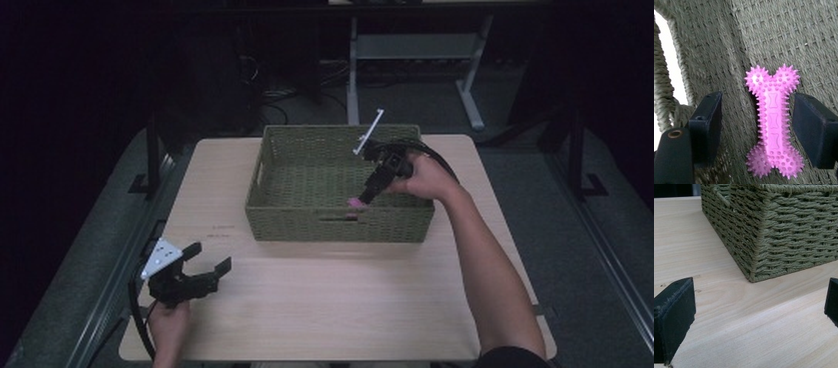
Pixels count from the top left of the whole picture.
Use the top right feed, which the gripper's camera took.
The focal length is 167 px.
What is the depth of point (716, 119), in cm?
8.5
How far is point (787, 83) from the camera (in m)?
0.169
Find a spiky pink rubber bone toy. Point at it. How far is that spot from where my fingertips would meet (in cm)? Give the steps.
Where the fingertips would meet: pixel (754, 101), depth ≈ 11.2 cm
Spiky pink rubber bone toy: pixel (773, 121), depth ≈ 16.7 cm
Forward = object depth - fingertip depth = 16.7 - 11.2 = 5.5 cm
Right of the fingertips ≈ 2.3 cm
Down from the fingertips ≈ 2.3 cm
Total distance = sqrt(forward^2 + right^2 + down^2) = sqrt(5.5^2 + 2.3^2 + 2.3^2) = 6.4 cm
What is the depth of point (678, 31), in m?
0.157
